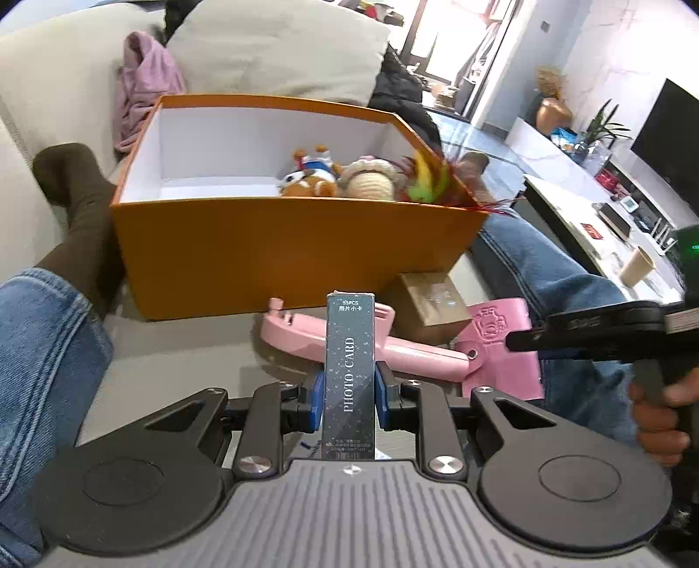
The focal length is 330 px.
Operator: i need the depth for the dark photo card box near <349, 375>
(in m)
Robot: Approx. 0.123 m.
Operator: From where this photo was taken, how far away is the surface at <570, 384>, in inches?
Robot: Approx. 8.8 in.
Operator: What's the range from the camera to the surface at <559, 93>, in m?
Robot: Approx. 1.527 m.
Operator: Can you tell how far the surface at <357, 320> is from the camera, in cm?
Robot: Approx. 13.3 cm.
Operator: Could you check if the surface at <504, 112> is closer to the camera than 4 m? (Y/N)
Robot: Y.
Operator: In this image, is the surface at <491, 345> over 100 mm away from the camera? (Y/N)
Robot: Y.
